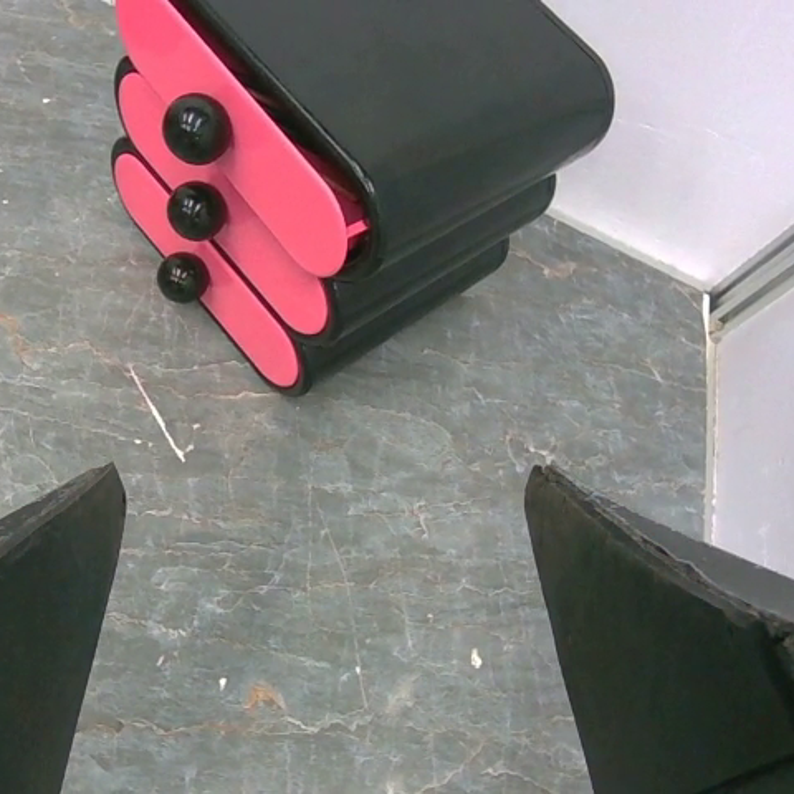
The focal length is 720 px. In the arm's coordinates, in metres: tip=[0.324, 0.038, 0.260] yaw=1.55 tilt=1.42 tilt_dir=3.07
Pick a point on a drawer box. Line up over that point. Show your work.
Drawer box: pixel (361, 306)
Spot straight below the gripper: (182, 671)
Offset right in the image: about 0.063 m
Offset up in the image: about 0.163 m
Image right, in the arm's axes = (cos(yaw), sin(yaw)) = (cos(1.55), sin(1.55)) = (0.021, 1.000)
Image up, in the arm's axes = (-sin(yaw), cos(yaw)) = (-1.000, 0.021)
Move = offset right * image right + offset up * image up = 0.063 * (0.021, 1.000) + 0.163 * (-1.000, 0.021) = (-0.162, 0.066) m
Target = tip + move = (0.324, 0.038) + (-0.162, 0.066) = (0.162, 0.104) m
Distance to move = sqrt((-0.162)^2 + 0.066^2) = 0.175 m
Lined up already (within 0.02 m)? 0.175 >= 0.02, so no
